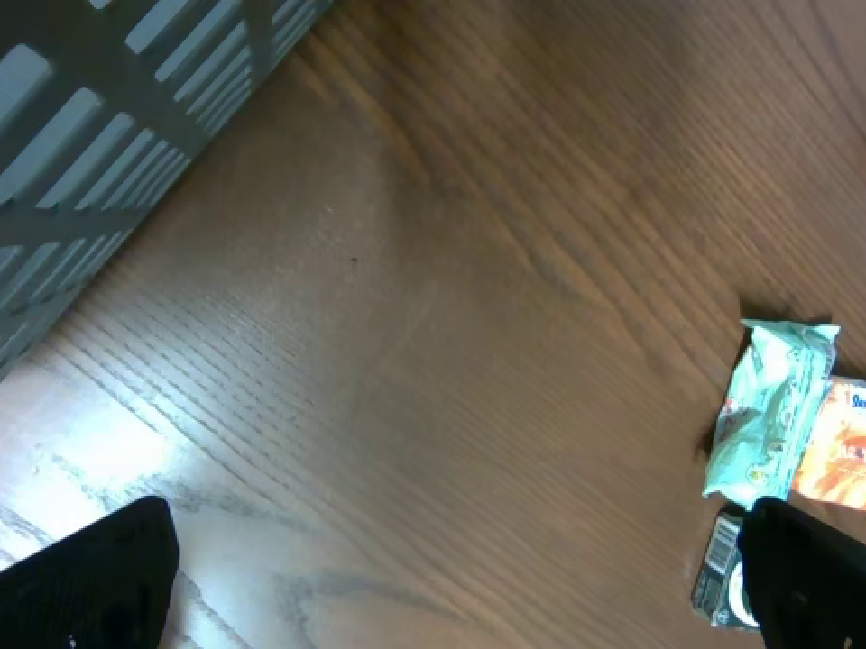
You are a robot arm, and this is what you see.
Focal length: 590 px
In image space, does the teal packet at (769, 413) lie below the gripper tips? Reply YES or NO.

NO.

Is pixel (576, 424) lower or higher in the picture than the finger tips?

Higher.

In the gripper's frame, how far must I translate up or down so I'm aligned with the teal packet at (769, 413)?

Down by 119 mm.

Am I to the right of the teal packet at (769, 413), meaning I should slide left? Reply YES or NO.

NO

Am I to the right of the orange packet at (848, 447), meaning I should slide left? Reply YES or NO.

NO

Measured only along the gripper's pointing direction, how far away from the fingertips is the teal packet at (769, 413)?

Approximately 206 mm.

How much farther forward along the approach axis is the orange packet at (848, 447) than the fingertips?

Roughly 211 mm.

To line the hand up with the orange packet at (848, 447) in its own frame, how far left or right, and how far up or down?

Right by 238 mm, then down by 148 mm.

